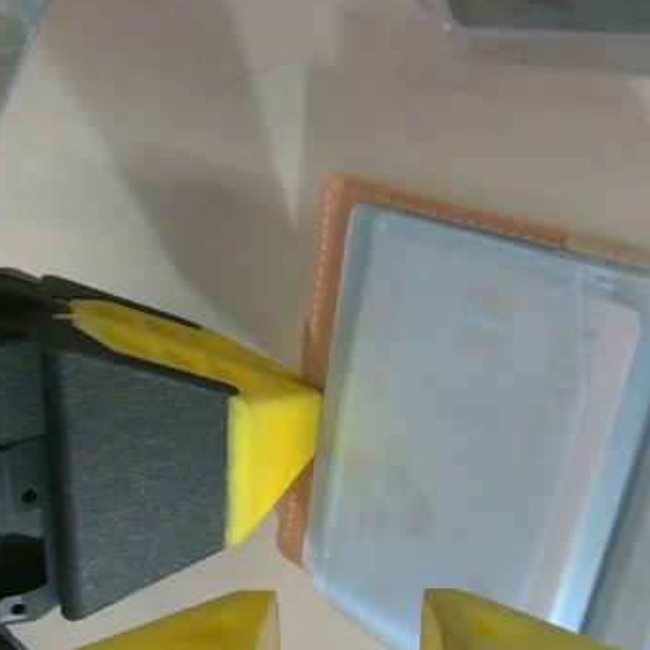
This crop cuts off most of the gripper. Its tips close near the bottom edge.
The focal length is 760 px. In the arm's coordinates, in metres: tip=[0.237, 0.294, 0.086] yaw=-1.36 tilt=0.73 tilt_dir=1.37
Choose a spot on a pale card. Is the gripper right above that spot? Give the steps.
Pale card: at (499, 397)
Going straight down, the gripper lands at: (552, 494)
Error right in the image ≈ -0.012 m
Error up in the image ≈ 0.016 m
Image right, in the arm's axes = (cos(yaw), sin(yaw)) = (cos(-1.36), sin(-1.36)) = (0.209, -0.978)
Image up, in the arm's axes = (-sin(yaw), cos(yaw)) = (0.978, 0.209)
Move = error right · image right + error up · image up = -0.012 · (0.209, -0.978) + 0.016 · (0.978, 0.209) = (0.013, 0.015) m
Goal = tip + move = (0.237, 0.294) + (0.013, 0.015) = (0.250, 0.309) m
Length of the move = √(0.013² + 0.015²) = 0.01985 m
Lined up (within 0.02 m)? 0.01985 < 0.02, so yes
